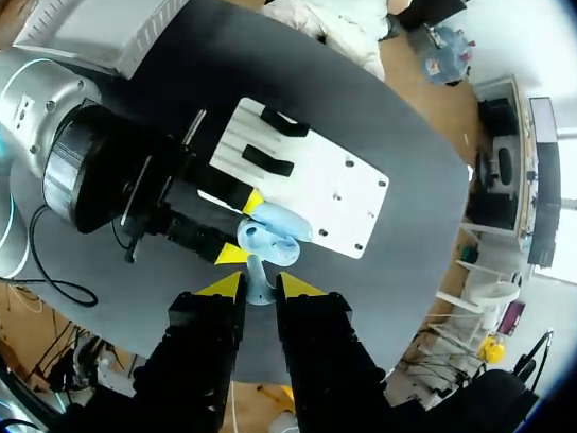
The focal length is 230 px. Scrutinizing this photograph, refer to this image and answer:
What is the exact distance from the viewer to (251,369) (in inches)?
14.44

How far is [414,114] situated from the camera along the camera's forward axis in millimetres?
412

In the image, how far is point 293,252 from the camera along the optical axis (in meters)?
0.170

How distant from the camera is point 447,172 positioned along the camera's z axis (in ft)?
1.556

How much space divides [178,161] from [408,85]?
5.971 feet

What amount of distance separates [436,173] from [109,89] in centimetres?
68.6

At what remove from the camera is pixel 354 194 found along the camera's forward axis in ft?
1.212

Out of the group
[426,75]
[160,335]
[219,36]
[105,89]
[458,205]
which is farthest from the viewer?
[426,75]

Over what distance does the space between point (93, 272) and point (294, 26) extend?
775 millimetres

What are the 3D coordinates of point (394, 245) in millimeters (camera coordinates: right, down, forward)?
(219, 64, 428)

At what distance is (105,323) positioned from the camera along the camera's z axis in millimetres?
263

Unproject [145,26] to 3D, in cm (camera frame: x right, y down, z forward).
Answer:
(-18.5, -24.9, 16.9)

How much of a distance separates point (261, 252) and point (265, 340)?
282 mm

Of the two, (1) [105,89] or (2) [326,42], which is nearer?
(1) [105,89]

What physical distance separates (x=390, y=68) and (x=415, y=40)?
0.583 m

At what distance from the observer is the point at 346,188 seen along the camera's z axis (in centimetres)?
36.2

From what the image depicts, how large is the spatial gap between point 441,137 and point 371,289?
413mm

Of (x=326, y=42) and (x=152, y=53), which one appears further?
(x=326, y=42)

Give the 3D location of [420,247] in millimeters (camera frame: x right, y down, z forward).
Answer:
(312, 80, 463)

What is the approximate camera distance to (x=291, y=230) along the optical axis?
0.534 ft

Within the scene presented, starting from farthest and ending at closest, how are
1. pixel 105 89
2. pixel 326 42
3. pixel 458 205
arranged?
pixel 326 42 > pixel 458 205 > pixel 105 89

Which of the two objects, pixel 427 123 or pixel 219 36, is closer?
pixel 219 36

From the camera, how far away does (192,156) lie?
0.141 metres
